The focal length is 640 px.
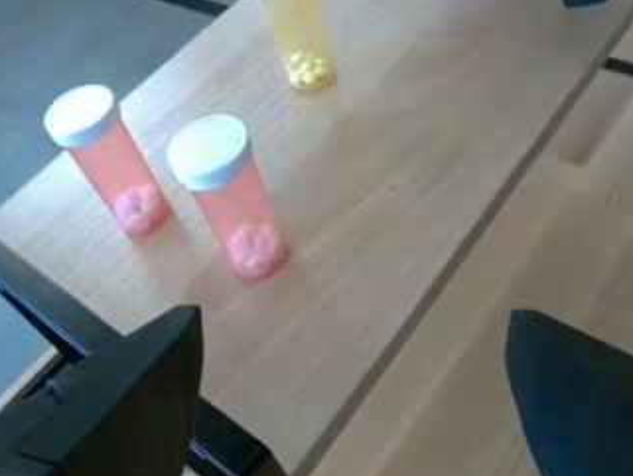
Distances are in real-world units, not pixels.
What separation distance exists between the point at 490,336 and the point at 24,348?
1432 mm

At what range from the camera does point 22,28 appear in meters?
2.47

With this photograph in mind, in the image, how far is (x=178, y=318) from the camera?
0.10m

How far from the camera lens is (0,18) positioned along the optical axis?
100.50 inches

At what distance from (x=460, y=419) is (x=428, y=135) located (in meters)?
0.16

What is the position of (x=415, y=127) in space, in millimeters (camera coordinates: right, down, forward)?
(42, -47, 270)

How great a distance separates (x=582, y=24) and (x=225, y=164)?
0.19 meters

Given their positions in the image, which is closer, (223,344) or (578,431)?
(578,431)

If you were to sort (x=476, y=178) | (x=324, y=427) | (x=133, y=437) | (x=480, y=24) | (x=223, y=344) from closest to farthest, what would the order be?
1. (x=133, y=437)
2. (x=324, y=427)
3. (x=223, y=344)
4. (x=476, y=178)
5. (x=480, y=24)

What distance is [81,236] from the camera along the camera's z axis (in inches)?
10.68

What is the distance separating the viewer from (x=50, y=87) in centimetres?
217.9

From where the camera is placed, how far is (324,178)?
0.26 metres

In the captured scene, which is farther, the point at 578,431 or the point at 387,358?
the point at 387,358

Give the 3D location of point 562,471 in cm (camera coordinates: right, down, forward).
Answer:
(3.5, 3.3, 9.1)

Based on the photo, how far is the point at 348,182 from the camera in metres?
0.26

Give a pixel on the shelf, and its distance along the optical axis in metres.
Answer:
(466, 164), 0.252 metres

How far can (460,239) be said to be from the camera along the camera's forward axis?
231 millimetres
